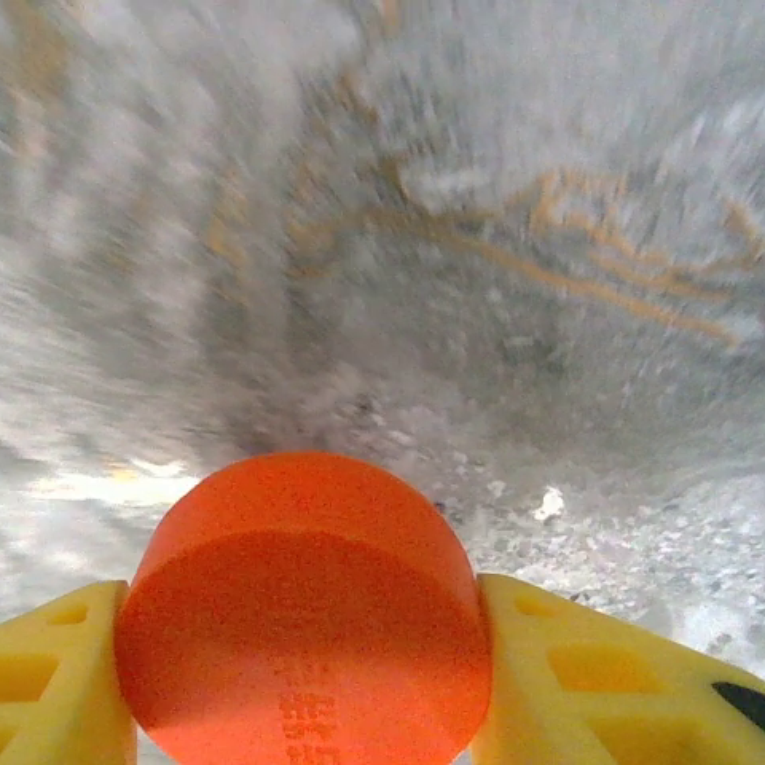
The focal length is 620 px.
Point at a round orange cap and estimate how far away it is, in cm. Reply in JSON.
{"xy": [302, 622], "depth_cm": 7.7}
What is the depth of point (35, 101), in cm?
9.2
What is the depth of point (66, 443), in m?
0.115
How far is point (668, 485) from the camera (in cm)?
10.0
